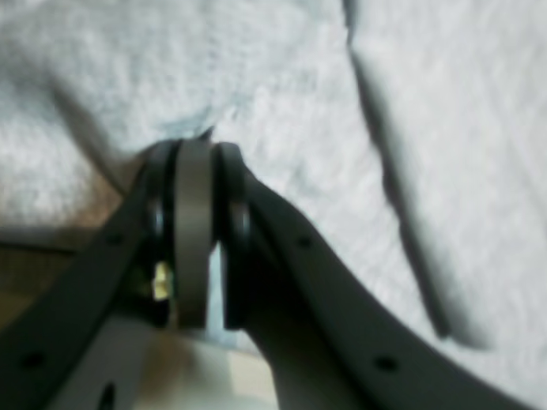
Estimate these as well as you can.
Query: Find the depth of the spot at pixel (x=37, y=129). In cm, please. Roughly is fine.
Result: 11 cm
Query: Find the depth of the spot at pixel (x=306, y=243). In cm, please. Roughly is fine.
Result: 8 cm
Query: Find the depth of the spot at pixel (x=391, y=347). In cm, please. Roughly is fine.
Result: 6 cm
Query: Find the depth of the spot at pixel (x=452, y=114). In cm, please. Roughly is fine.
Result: 14 cm
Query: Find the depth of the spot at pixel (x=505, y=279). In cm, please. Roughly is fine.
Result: 13 cm
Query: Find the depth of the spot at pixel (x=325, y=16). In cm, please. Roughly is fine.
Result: 13 cm
